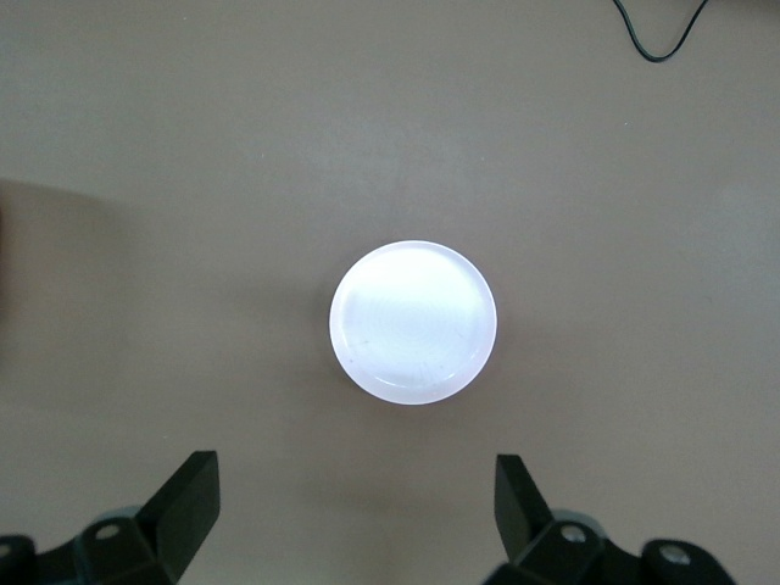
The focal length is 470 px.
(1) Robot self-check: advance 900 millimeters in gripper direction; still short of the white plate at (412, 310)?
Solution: No
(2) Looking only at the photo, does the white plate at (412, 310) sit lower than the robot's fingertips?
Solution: No
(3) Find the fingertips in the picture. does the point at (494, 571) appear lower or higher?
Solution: Lower
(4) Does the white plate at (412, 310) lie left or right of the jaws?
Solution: right
